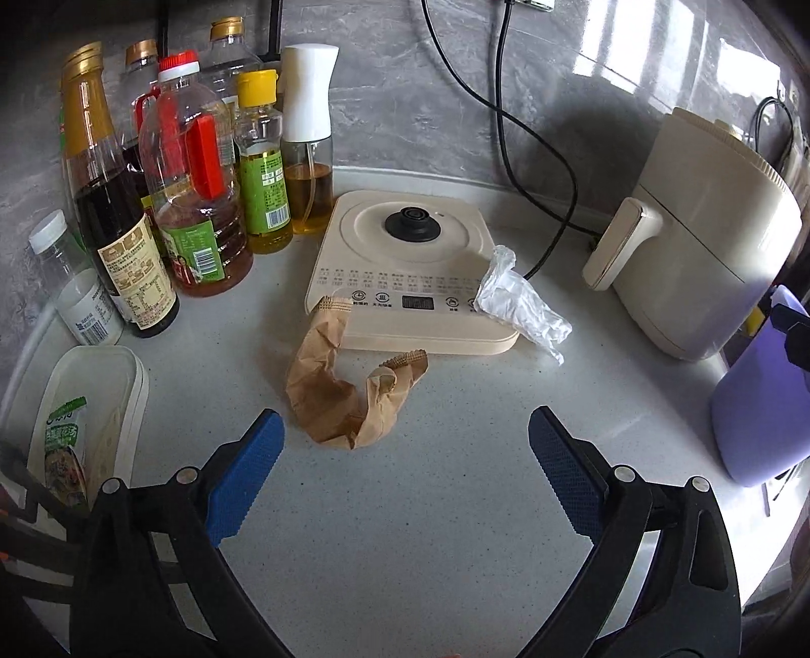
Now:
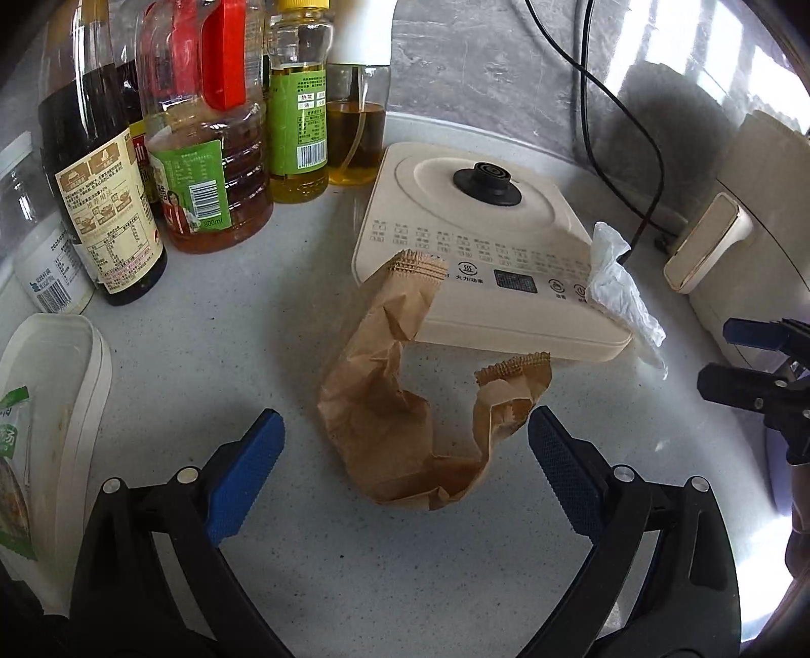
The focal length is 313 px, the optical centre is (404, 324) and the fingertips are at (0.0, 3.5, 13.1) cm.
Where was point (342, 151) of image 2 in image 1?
[301, 208]
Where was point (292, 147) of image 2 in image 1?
[262, 213]
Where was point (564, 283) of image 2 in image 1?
[460, 299]
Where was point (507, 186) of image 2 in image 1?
[427, 224]
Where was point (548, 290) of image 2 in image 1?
[444, 306]
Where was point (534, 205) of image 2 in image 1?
[451, 236]
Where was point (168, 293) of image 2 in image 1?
[183, 326]
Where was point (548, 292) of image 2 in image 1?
[443, 308]
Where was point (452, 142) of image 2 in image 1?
[391, 186]
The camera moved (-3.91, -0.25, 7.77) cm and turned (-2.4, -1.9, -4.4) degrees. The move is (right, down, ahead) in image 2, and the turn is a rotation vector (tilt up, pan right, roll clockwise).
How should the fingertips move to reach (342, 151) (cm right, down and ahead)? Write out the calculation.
Match in image 1: (301, 208)
Lens distortion: too large to triangulate
Depth ≈ 22.2 cm
Right of the camera ≈ -5.0 cm
Down from the camera ≈ -14.1 cm
From the fingertips = (right, down, depth) − fingertips = (-5.0, -14.1, 22.2) − (0.0, 3.5, 13.1) = (-5.0, -17.6, 9.1) cm
Between the fingers? no
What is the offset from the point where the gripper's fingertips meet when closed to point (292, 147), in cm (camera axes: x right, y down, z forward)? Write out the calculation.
Match in image 1: (262, 213)
Lens distortion: too large to triangulate
Depth ≈ 18.3 cm
Right of the camera ≈ -7.8 cm
Down from the camera ≈ -12.4 cm
From the fingertips = (right, down, depth) − fingertips = (-7.8, -12.4, 18.3) − (0.0, 3.5, 13.1) = (-7.8, -15.9, 5.2) cm
Between the fingers? no
